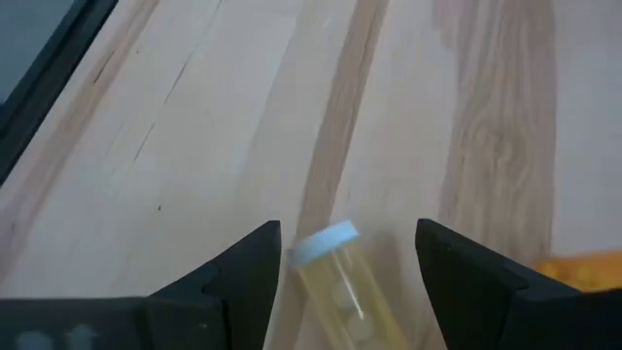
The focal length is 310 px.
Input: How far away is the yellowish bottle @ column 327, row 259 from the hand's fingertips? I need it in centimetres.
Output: 2
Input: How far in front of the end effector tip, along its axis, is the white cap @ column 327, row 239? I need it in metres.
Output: 0.01
